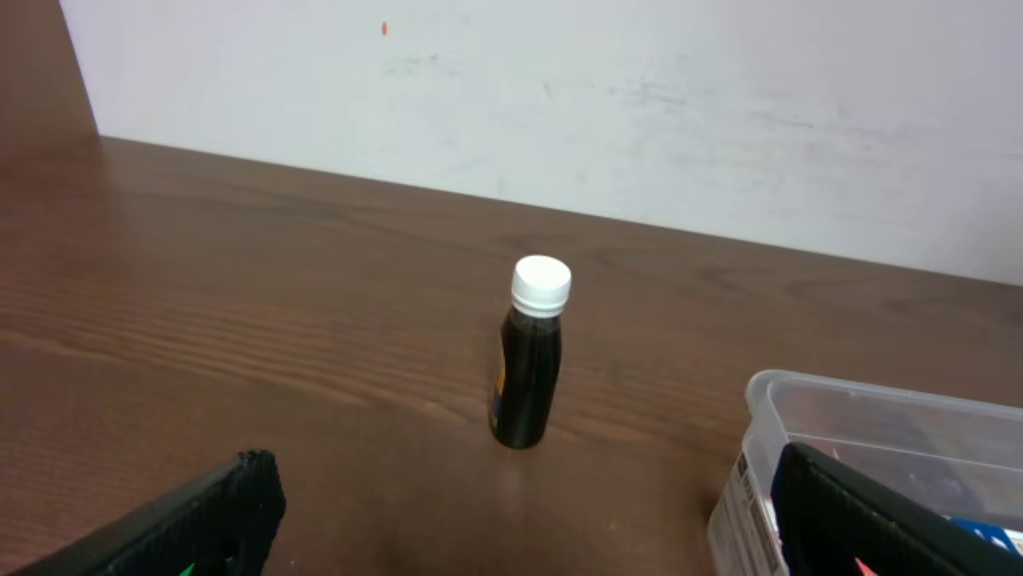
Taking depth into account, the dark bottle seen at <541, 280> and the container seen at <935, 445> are 21 centimeters apart.
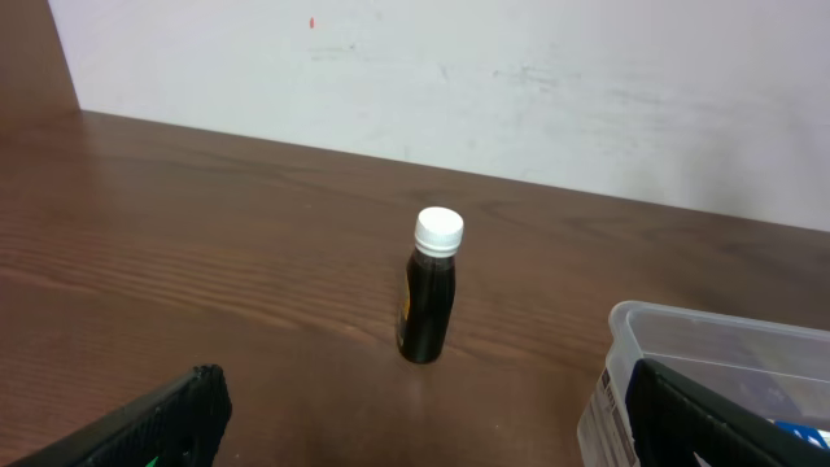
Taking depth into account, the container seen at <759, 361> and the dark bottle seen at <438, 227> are 21 centimeters apart.
